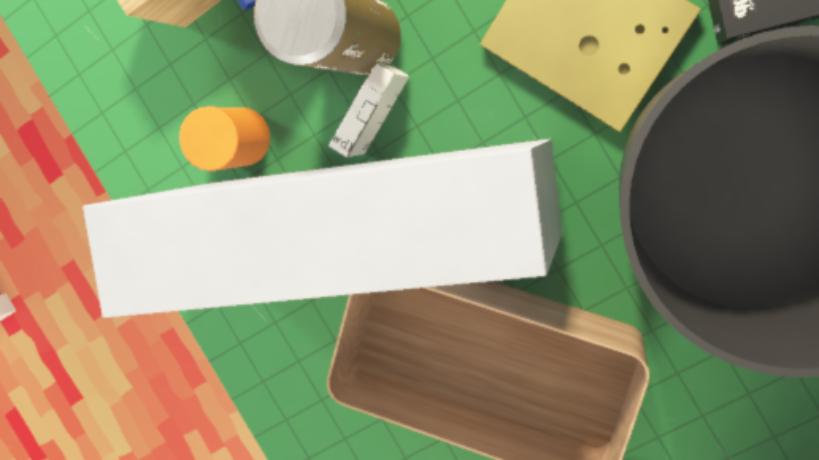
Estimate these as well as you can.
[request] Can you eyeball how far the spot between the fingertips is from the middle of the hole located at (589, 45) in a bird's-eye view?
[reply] 101 mm.
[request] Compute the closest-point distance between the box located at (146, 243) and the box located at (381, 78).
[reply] 7 mm.
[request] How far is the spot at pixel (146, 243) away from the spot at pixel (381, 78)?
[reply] 181 mm.
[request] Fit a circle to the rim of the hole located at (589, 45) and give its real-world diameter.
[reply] 13 mm.
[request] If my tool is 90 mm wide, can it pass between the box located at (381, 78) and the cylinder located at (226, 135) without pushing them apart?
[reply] No.
